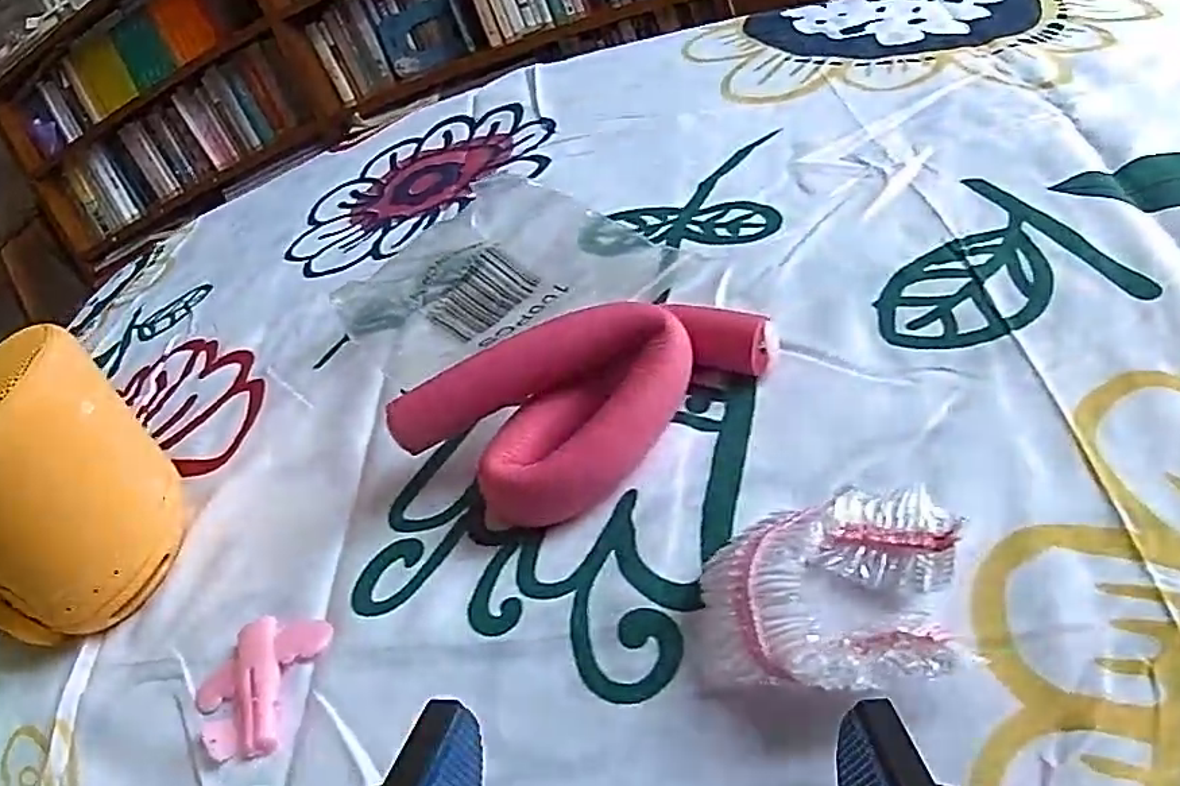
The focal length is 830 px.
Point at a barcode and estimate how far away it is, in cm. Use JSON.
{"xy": [491, 290], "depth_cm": 26.1}
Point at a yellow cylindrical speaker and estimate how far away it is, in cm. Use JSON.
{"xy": [41, 472], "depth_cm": 18.1}
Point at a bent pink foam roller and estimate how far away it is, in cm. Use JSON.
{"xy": [595, 382], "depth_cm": 19.9}
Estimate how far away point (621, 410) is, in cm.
18.6
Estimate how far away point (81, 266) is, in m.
1.606
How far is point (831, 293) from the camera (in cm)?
21.7
